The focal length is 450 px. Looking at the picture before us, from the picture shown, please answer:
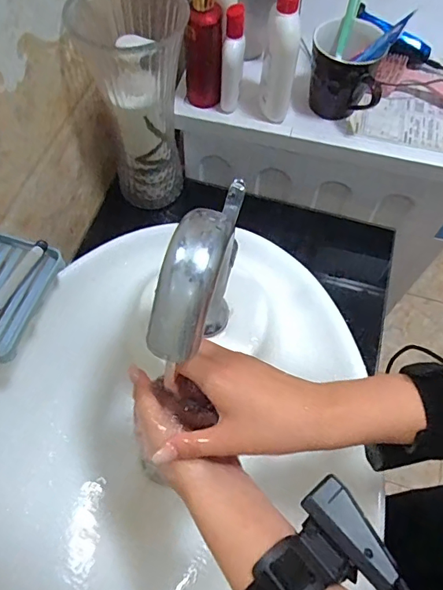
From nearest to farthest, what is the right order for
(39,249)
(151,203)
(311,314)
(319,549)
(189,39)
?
(319,549)
(39,249)
(311,314)
(189,39)
(151,203)

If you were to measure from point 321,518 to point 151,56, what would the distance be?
47.0 cm

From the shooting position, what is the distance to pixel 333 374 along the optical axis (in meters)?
0.486

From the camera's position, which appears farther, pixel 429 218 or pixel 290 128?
pixel 429 218

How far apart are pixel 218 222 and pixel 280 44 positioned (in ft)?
1.219

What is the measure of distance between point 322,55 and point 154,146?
252mm

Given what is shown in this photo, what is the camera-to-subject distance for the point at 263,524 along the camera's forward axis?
0.305m

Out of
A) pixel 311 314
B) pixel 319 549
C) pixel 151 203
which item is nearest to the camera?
pixel 319 549

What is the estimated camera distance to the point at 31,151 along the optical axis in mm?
521

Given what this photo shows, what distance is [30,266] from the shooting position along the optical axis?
458mm

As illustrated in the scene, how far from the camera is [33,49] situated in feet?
1.544

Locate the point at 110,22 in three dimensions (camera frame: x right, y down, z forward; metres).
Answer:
(-0.138, -0.339, 0.554)

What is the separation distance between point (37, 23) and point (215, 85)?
26.0 cm

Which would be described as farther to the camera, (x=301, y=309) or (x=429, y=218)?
(x=429, y=218)

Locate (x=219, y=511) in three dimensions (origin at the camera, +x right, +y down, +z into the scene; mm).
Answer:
(-1, 146, 307)

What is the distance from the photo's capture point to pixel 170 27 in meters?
0.556

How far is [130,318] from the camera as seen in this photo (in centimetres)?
53.8

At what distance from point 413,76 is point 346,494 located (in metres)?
0.658

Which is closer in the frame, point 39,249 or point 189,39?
point 39,249

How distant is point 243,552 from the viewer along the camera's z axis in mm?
290

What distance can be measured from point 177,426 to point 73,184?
423 mm

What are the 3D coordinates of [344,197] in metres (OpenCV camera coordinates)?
(0.199, -0.157, 0.735)

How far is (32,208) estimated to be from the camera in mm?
555
